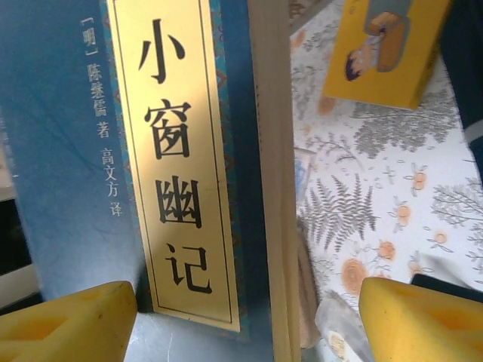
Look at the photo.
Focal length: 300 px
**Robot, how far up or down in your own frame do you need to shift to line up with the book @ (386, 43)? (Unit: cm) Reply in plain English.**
Around 7.3 centimetres up, I think.

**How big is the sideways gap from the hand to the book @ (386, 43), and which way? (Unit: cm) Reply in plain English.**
My estimate is 15.4 centimetres right.

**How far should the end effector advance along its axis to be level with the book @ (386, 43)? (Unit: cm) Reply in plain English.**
27.5 centimetres forward.

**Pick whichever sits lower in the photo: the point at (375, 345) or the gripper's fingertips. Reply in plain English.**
In the photo, the point at (375, 345) appears lower than the gripper's fingertips.

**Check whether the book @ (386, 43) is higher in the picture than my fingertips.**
Yes.

